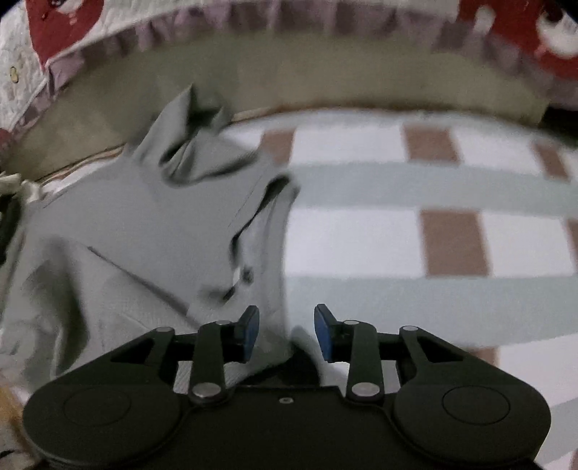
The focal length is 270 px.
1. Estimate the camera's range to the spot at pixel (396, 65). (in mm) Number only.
264
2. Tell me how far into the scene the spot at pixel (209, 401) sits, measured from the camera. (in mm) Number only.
52
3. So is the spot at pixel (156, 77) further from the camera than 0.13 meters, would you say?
yes
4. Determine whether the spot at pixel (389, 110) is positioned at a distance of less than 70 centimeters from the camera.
yes
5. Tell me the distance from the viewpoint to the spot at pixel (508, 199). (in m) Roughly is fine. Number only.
0.22
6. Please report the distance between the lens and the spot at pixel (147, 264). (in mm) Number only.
289
